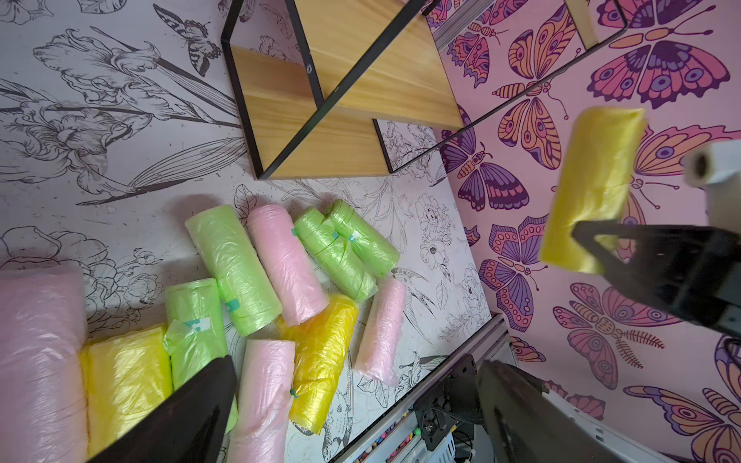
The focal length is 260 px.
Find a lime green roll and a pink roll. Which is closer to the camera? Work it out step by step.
Lime green roll: pixel (374, 249), depth ≈ 40.2 cm
Pink roll: pixel (289, 269), depth ≈ 30.7 cm
Compare the depths: 30.7 < 40.2
Answer: pink roll
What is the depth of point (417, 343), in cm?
46.6
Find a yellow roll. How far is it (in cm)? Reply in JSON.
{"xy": [608, 129], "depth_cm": 23.2}
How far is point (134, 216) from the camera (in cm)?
26.5
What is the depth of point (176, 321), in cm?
22.6
